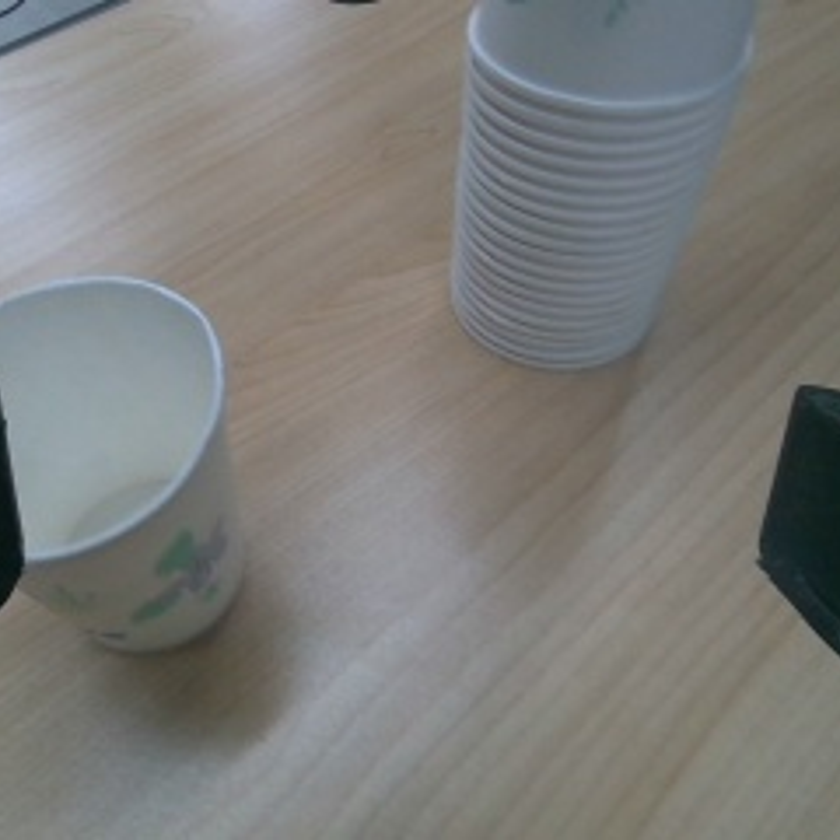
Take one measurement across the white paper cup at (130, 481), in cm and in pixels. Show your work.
Real size ≈ 9.7 cm
Edge pixels: (26, 296), (211, 625)
Size in pixels = √((211 - 26)² + (625 - 296)²) = 377 px
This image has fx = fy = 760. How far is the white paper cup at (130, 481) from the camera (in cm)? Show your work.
Depth = focal length × real size / size in pixels = 760 × 9.7 / 377 = 19.6 cm
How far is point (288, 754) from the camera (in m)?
0.192
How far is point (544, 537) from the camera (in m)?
0.222
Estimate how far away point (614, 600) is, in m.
0.210
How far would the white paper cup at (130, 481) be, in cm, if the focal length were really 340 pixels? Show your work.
Depth = focal length × real size / size in pixels = 340 × 9.7 / 377 = 8.7 cm
